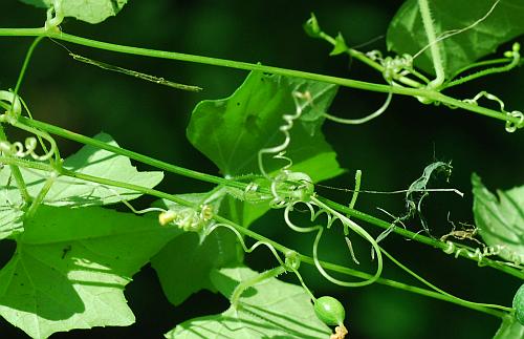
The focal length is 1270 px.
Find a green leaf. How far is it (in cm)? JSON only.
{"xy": [262, 125], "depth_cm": 43.3}
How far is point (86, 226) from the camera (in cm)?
41.4
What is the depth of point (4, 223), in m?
0.395
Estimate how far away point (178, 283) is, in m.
0.446
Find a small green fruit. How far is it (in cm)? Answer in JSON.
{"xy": [329, 311], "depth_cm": 39.7}
